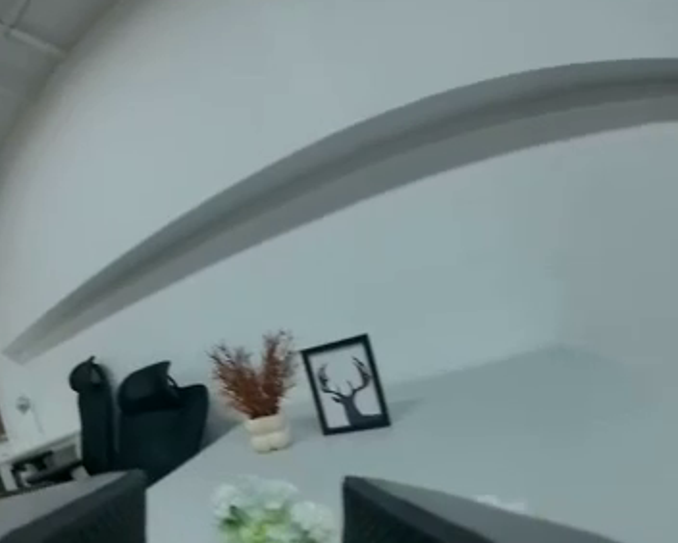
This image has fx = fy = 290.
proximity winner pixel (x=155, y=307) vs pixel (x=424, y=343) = Pixel (x=424, y=343)
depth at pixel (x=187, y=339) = 103 centimetres
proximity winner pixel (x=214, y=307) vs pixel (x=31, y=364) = Pixel (x=214, y=307)
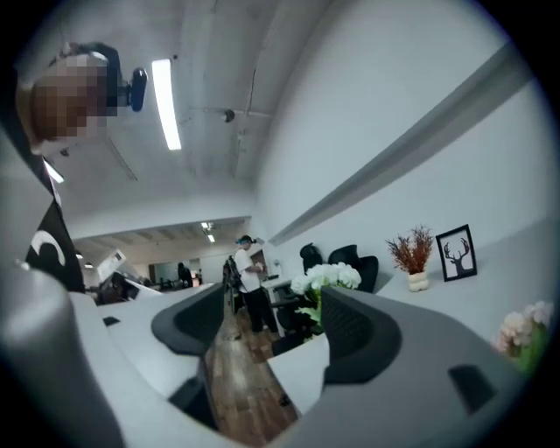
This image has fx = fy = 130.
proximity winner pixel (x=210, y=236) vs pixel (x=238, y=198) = Pixel (x=238, y=198)
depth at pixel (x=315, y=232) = 156 centimetres
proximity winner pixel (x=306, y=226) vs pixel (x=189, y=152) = Pixel (x=306, y=226)
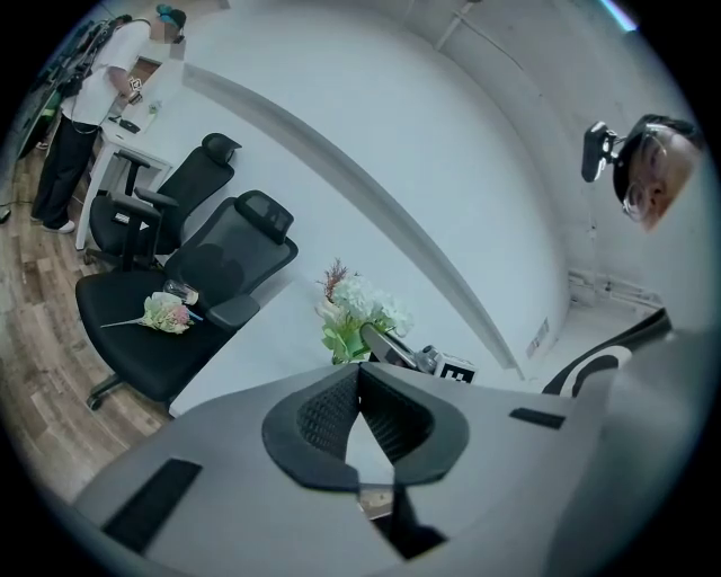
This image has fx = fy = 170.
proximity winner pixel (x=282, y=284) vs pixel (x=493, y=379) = Pixel (x=282, y=284)
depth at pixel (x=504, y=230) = 110 centimetres
